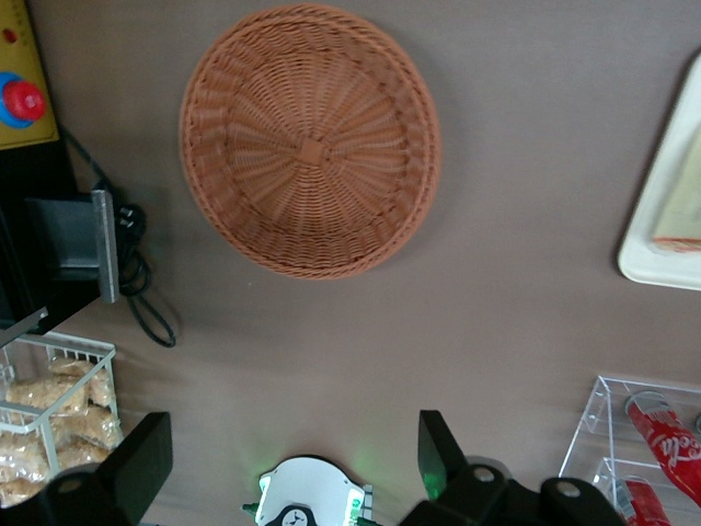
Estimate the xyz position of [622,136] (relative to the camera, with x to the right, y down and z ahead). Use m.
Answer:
(0.294, -0.144, 0.461)

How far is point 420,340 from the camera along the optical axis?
0.60 m

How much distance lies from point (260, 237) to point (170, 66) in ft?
0.74

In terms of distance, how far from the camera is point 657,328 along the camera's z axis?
54.4cm

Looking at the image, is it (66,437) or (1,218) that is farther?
(66,437)

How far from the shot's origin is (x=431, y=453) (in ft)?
0.42

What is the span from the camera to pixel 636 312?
0.54 m

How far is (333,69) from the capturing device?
461 millimetres

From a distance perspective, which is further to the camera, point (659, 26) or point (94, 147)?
point (94, 147)

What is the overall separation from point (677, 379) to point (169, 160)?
2.409 feet

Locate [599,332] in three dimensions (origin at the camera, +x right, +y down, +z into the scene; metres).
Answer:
(0.325, 0.085, 0.558)

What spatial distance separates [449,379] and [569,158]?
1.108 feet

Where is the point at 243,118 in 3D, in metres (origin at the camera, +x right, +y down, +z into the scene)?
(-0.129, -0.176, 0.499)

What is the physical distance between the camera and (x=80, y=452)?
2.276 feet

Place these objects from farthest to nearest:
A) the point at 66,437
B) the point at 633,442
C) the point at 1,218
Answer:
the point at 66,437
the point at 633,442
the point at 1,218

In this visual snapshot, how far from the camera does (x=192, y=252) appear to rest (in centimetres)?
59.7

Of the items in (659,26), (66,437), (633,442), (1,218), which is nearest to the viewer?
(659,26)

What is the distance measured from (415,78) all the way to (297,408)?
51.8cm

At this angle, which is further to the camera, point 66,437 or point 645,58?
point 66,437

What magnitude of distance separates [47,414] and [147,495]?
0.57m

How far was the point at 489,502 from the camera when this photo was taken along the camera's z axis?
9.6cm

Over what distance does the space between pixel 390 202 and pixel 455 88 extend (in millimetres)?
143

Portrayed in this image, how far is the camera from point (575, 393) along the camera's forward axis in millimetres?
602
